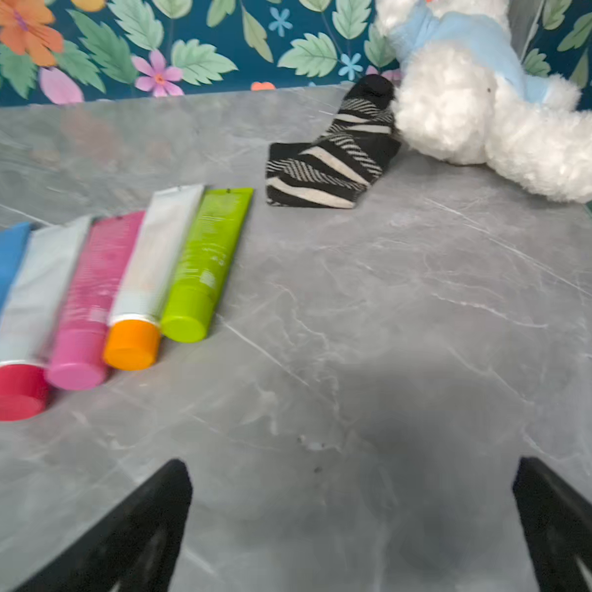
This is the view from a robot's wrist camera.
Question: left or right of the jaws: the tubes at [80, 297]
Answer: Going by the photo, left.

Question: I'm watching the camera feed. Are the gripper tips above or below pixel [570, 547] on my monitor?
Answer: In the photo, the gripper tips are above pixel [570, 547].

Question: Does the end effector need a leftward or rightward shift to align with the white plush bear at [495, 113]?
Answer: right

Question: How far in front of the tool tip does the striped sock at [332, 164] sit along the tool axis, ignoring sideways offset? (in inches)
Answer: Around 10.5 inches to go.

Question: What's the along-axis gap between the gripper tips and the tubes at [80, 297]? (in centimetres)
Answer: The tubes at [80, 297]: 14.6 centimetres.

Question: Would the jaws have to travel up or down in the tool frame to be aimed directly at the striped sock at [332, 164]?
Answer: It's up.

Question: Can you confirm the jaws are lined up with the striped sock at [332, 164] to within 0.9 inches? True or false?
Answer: False

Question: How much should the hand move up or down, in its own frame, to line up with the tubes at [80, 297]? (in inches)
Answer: You'd move 0.9 inches down.

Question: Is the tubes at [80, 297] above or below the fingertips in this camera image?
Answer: In the camera image, the tubes at [80, 297] is above the fingertips.

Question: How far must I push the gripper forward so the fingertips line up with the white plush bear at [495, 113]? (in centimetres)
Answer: I'd say 24.0 centimetres.

